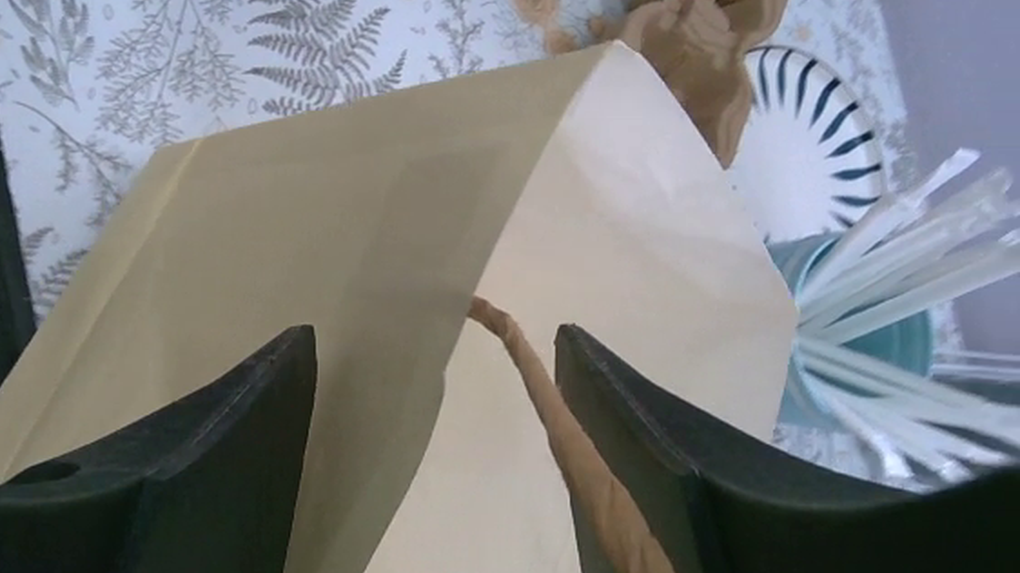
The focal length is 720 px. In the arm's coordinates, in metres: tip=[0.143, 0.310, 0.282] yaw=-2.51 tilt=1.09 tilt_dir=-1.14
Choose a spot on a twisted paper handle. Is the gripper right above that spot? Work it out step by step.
Twisted paper handle: pixel (634, 553)
Going straight down, the gripper lands at: (264, 363)
Error right in the picture: about 0.001 m
Error up in the picture: about -0.028 m
Picture right, in the arm's axes = (cos(yaw), sin(yaw)) = (cos(-2.51), sin(-2.51)) = (-0.807, -0.590)
Picture up, in the arm's axes = (-sin(yaw), cos(yaw)) = (0.590, -0.807)
Move = error right * picture right + error up * picture up = 0.001 * (-0.807, -0.590) + (-0.028) * (0.590, -0.807) = (-0.017, 0.022) m
Goal = tip + move = (0.143, 0.310) + (-0.017, 0.022) = (0.126, 0.332) m
Distance to move = sqrt((-0.017)^2 + 0.022^2) = 0.028 m
Lined up (within 0.02 m)? 0.028 >= 0.02, so no
